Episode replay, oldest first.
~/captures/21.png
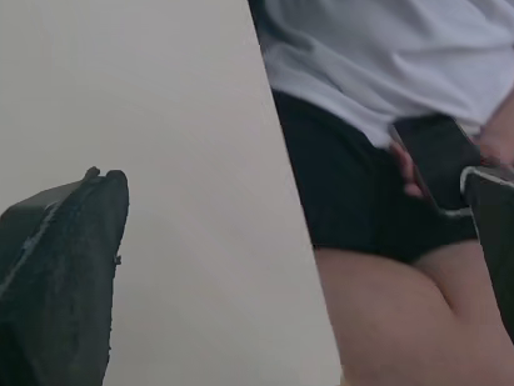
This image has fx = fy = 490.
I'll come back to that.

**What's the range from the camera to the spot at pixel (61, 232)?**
Its depth is about 0.069 m.

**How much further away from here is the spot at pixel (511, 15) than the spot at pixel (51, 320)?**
0.506 m behind.

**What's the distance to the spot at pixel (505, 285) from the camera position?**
0.086 m or so.

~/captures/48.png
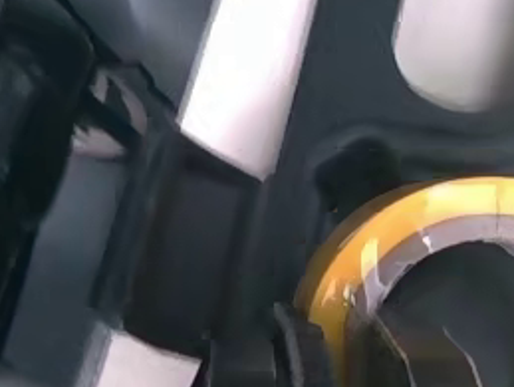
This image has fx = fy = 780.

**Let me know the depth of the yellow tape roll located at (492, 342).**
I'd say 0.106 m.

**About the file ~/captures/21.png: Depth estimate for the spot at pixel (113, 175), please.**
Roughly 0.100 m from the viewpoint.

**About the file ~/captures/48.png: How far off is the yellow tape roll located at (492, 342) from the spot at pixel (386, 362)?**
That's roughly 0.033 m.

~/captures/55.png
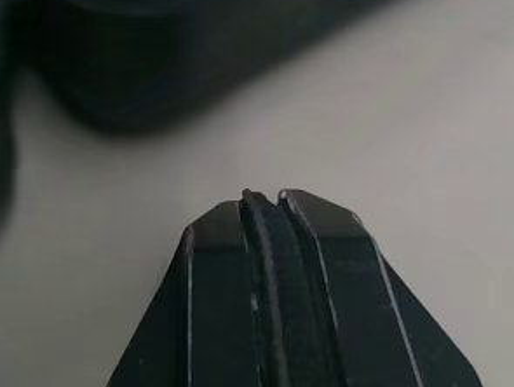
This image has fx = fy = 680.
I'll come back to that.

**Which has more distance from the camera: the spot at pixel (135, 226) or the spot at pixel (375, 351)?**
The spot at pixel (135, 226) is further away.

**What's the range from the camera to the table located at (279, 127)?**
Close to 0.114 m.

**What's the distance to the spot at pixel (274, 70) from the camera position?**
Close to 0.120 m.

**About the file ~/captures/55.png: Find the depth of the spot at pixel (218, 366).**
0.062 m or so.

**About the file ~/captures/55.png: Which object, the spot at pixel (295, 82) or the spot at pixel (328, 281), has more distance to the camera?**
Farther: the spot at pixel (295, 82)

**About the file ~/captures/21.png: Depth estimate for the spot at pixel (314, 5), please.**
The spot at pixel (314, 5) sits about 0.603 m away.

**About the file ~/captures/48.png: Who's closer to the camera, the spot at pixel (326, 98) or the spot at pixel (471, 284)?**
Pretty sure it's the spot at pixel (471, 284).

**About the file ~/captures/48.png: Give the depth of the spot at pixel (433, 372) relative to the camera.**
About 0.074 m.

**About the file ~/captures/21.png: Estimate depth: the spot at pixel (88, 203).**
Roughly 0.078 m.

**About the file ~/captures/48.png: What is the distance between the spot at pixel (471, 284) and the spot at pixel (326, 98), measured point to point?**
I'd say 0.046 m.

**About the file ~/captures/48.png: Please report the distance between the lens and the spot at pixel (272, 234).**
0.129 m, roughly.

